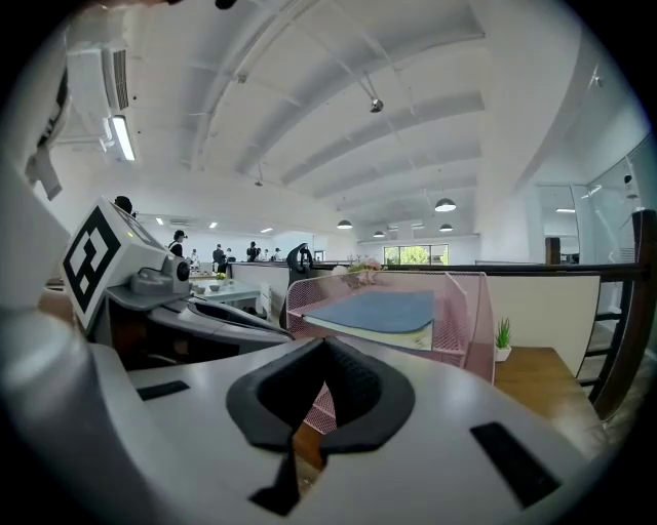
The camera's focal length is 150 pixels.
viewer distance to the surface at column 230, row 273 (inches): 97
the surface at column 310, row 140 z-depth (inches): 117
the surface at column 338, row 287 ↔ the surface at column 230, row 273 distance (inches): 108
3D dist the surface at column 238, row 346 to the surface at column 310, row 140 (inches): 157
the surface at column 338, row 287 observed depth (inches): 14
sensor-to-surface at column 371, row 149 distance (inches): 123
